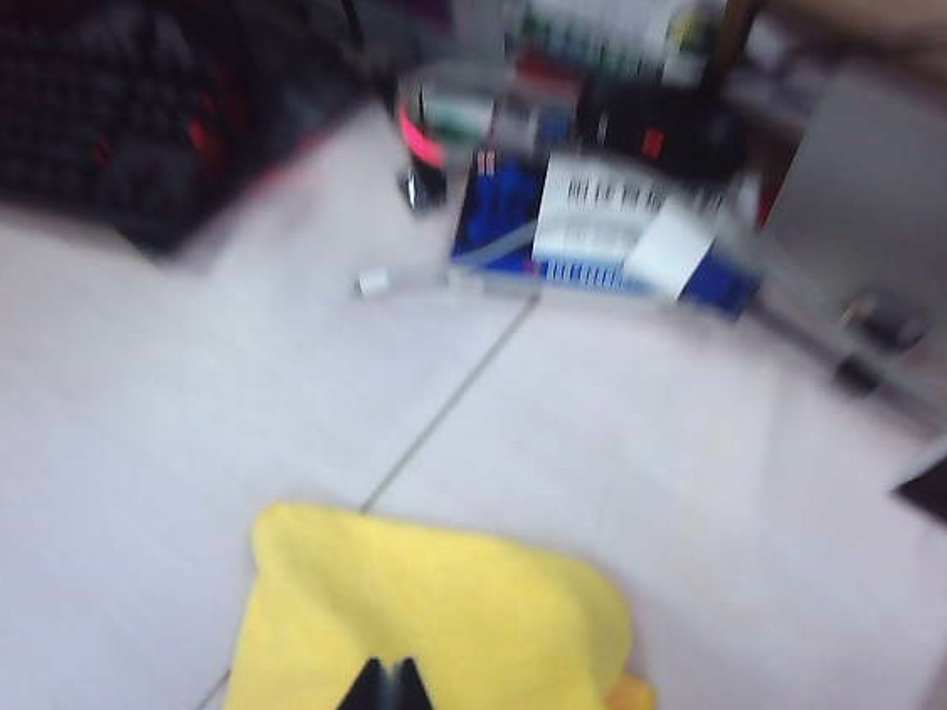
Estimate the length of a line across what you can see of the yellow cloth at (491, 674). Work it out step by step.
Real size: about 22.4 cm
Endpoints: (241, 631), (652, 703)
Size in the image = sqrt((652 - 241)^2 + (703 - 631)^2) = 417 px
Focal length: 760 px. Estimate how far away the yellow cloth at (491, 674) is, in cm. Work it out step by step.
Distance = focal length * real size / size in the image = 760 * 22.4 / 417 = 40.8 cm
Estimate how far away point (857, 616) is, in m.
0.417
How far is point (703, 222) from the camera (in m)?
0.483
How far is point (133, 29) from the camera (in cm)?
60.5
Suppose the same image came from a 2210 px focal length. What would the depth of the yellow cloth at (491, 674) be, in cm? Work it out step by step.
Distance = focal length * real size / size in the image = 2210 * 22.4 / 417 = 118.7 cm
